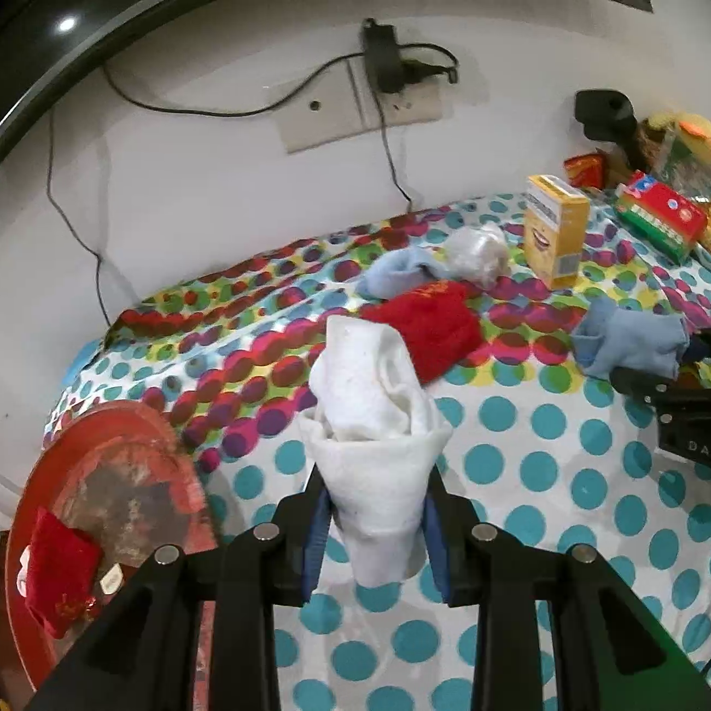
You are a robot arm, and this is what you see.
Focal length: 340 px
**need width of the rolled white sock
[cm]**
4.2 cm

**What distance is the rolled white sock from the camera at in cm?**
9.8 cm

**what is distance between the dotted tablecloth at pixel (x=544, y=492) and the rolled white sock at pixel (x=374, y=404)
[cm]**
12.9 cm

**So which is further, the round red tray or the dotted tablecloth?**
The round red tray

